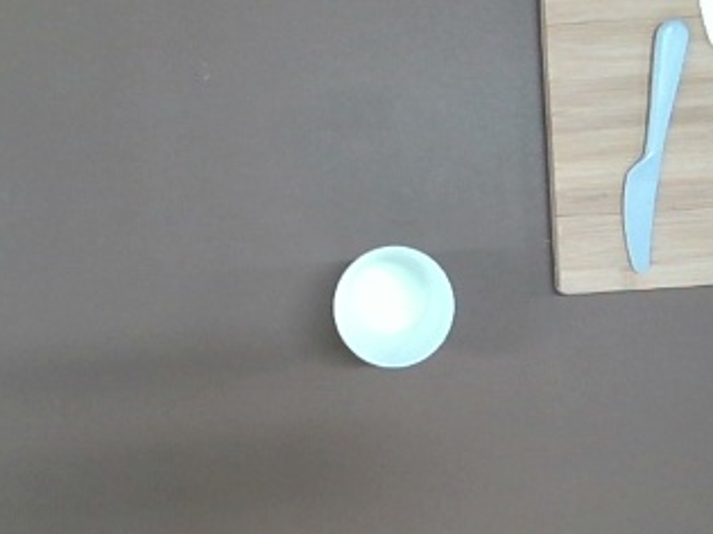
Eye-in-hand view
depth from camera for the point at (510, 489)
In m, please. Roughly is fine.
That's 0.64 metres.
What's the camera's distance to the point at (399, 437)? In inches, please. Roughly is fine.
Its depth is about 25 inches.
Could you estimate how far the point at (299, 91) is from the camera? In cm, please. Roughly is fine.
63 centimetres.
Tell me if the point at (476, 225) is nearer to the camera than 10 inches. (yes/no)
No.
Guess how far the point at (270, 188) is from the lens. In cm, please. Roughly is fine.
It's 63 centimetres away.
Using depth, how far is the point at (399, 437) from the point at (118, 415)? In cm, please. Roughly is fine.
About 21 centimetres apart.
